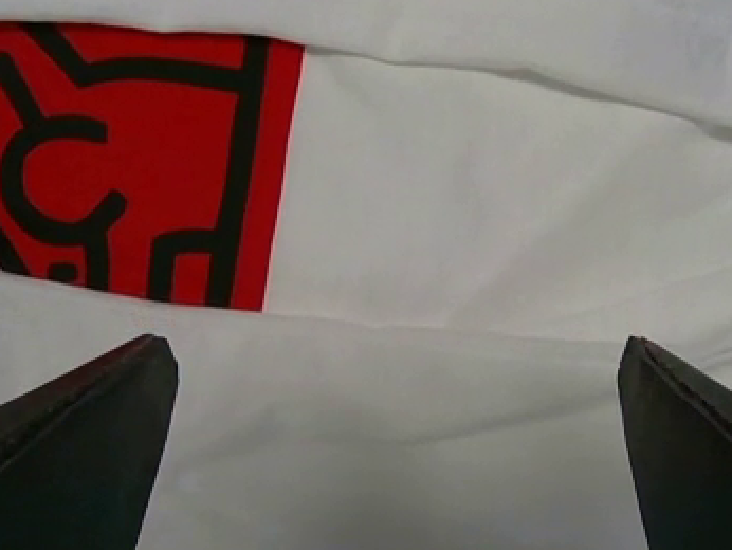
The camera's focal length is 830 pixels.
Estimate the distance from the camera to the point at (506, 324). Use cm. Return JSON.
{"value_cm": 23.7}
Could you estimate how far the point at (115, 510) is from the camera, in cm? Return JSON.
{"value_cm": 12.6}
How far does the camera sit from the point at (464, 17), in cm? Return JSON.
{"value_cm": 23.5}
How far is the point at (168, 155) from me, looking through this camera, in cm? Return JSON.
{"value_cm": 25.0}
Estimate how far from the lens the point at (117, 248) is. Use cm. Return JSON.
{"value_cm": 25.4}
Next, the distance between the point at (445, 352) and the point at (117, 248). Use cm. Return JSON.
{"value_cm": 10.3}
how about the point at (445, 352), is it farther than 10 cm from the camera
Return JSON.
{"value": true}
